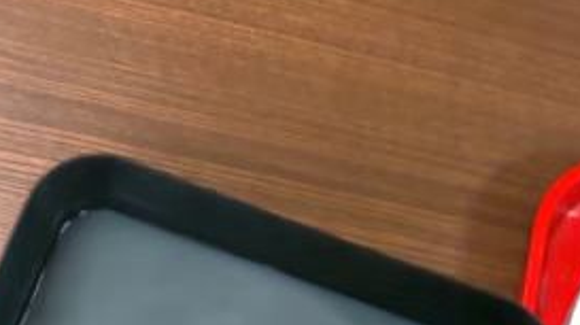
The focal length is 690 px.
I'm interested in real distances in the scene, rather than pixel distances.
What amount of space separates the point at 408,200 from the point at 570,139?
0.08 metres

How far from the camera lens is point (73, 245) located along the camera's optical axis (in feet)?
0.83

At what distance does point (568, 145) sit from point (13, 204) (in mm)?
240

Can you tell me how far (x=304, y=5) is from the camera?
32.2cm

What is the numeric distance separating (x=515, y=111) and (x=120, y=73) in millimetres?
176

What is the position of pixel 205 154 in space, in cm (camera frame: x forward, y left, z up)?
(28.5, 3.6, 0.4)

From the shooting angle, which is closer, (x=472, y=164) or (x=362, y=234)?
(x=362, y=234)

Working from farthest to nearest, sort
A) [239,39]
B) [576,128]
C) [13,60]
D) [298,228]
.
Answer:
[576,128]
[239,39]
[13,60]
[298,228]

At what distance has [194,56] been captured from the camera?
30.0 cm

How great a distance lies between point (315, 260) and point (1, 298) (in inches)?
4.37

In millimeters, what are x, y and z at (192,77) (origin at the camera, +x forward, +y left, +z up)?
(296, 43, 37)

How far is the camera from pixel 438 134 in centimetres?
31.3

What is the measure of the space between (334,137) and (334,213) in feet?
0.11

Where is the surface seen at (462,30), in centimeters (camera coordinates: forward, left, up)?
(33.6, -7.8, 6.1)

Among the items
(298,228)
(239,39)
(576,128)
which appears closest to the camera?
(298,228)

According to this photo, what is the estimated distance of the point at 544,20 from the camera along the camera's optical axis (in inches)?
13.73

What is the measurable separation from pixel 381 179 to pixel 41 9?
6.46 inches

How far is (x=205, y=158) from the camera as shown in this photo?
284 millimetres

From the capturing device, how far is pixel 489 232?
0.30 m

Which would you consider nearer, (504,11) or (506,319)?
(506,319)

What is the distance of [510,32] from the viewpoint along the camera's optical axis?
34.1 cm

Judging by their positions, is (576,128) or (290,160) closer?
(290,160)

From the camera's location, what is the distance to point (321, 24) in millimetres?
320
